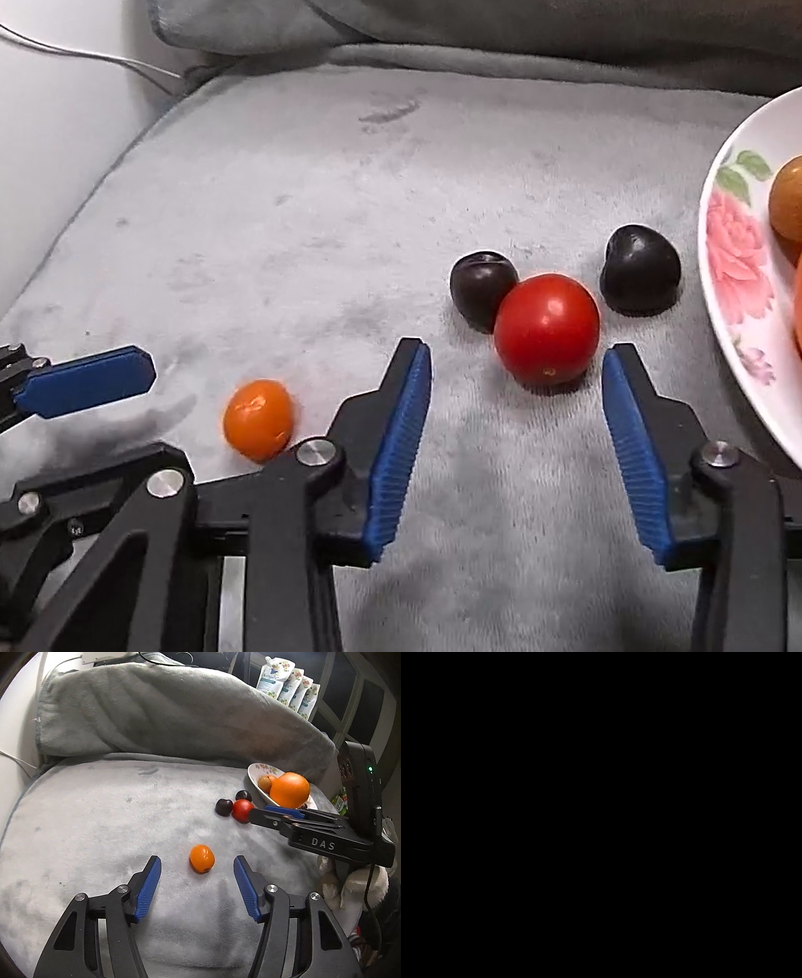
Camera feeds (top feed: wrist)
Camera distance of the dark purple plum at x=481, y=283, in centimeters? ~15.9 cm
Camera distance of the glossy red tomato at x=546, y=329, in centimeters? ~13.5 cm
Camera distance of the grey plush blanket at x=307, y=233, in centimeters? ~23.2 cm
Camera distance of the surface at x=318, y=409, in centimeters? ~18.0 cm
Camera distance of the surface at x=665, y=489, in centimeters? ~7.1 cm
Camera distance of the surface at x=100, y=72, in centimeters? ~34.0 cm
